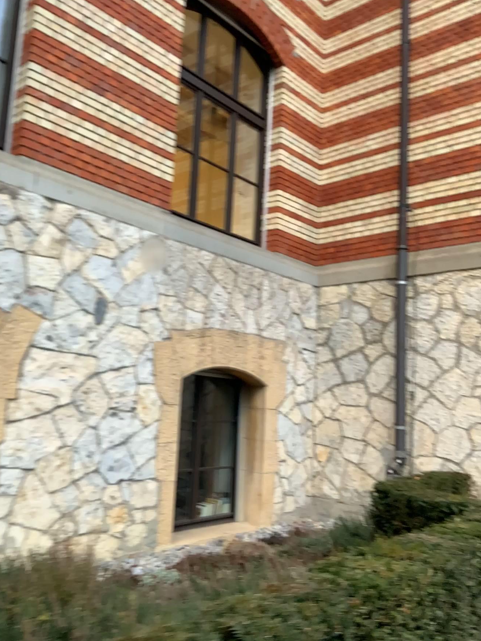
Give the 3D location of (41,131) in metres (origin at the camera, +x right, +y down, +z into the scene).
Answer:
(-1.60, -1.52, 4.71)

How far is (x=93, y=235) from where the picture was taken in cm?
492

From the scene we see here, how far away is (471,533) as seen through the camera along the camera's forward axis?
2668mm

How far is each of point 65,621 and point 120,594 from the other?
21.9 inches

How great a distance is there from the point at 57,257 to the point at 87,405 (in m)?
1.22

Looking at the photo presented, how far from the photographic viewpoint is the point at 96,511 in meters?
4.78

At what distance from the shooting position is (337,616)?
1.78m

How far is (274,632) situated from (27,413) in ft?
10.7

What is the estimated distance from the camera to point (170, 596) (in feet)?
10.2

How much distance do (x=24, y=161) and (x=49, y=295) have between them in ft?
3.47

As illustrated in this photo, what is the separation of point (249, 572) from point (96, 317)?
2.45 meters

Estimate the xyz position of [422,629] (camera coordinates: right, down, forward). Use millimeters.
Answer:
(668, 1138, 2164)

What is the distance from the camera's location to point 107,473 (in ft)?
16.0

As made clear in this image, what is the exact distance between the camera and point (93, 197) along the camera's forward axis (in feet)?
16.2

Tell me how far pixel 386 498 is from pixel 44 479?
2520 mm

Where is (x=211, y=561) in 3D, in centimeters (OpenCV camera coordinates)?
(-20, 163, 396)

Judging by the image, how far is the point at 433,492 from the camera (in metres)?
3.94

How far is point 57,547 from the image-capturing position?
14.6 ft
